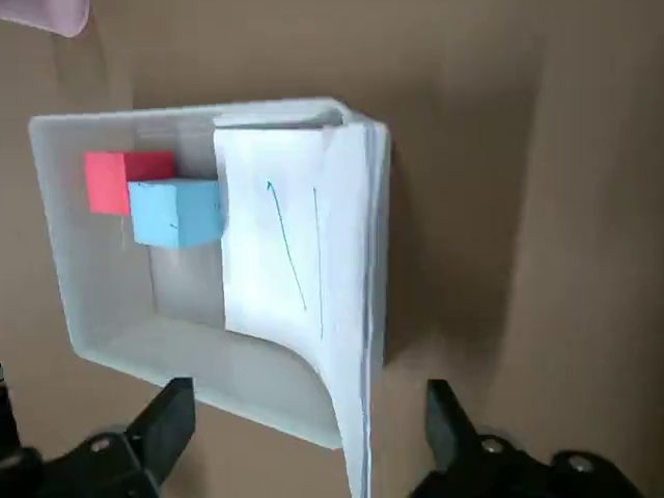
Question: would 400 millimeters of forward travel leave the gripper short of the blue cube seen at (174, 211)
1) No
2) Yes
Answer: 1)

Question: Determine if the red cube seen at (128, 180) is positioned left of the end effector.
1) No
2) Yes
Answer: 2)

Question: How far laterally do the gripper fingers have to travel to be aligned with the blue cube seen at (174, 211)?
1) right by 140 millimeters
2) left by 140 millimeters
Answer: 2)

Question: How far to go forward till I'm level with the red cube seen at (128, 180)?
1) 342 millimeters
2) 168 millimeters
3) 118 millimeters
4) 240 millimeters
Answer: 4)

